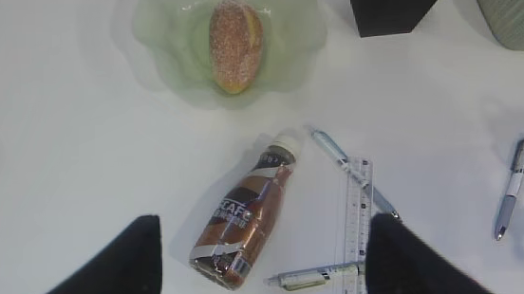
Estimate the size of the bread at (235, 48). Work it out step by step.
Actual span ≈ 10.6 cm
Opposite edges: (235, 0), (235, 93)
Span in pixels = 93 − 0 = 93 px
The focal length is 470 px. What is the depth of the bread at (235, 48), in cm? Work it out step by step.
Depth = focal length × actual span / span in pixels = 470 × 10.6 / 93 = 53.6 cm
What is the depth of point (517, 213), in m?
0.54
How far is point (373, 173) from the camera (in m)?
0.54
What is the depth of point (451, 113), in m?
0.58
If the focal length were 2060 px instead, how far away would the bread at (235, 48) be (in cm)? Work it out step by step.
Depth = focal length × actual span / span in pixels = 2060 × 10.6 / 93 = 234.8 cm
